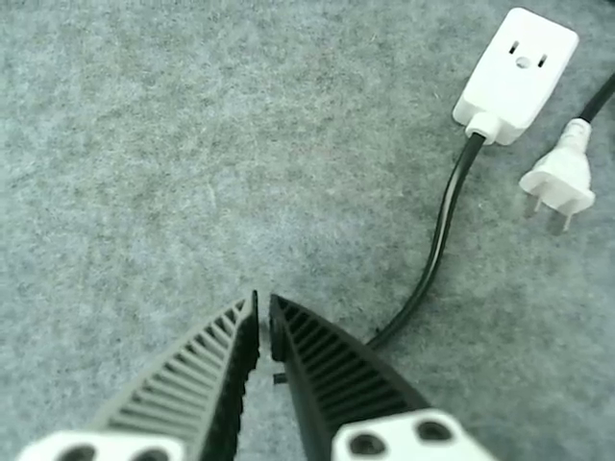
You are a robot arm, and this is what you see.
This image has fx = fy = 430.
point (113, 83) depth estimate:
19.3 cm.
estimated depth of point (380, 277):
16.5 cm.
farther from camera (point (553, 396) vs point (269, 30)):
Point (269, 30).
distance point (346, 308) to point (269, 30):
13.1 cm.
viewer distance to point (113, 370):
15.8 cm.
